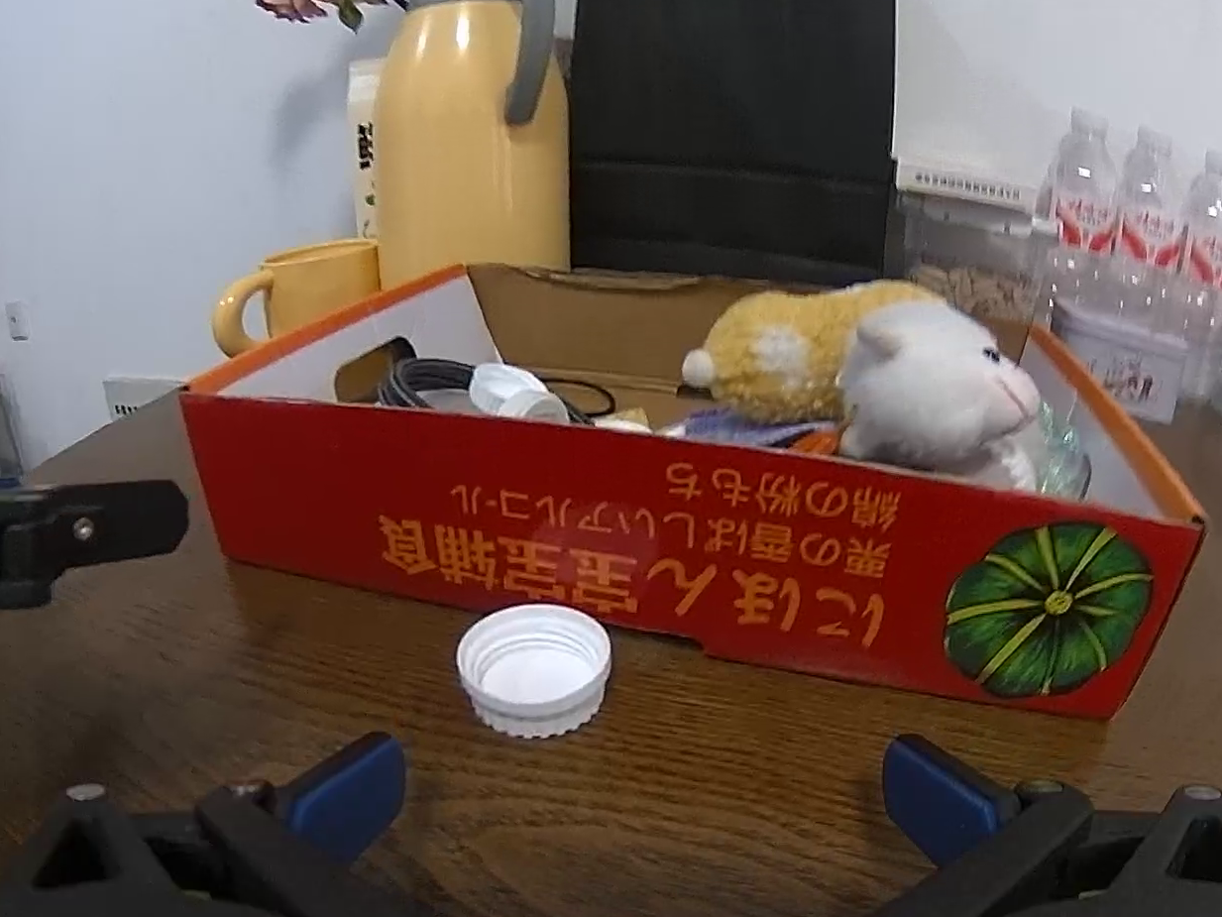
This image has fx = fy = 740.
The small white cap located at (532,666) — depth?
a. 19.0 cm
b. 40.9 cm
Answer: a
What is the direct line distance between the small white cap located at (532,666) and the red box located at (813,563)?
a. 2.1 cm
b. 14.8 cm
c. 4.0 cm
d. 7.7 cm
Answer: d
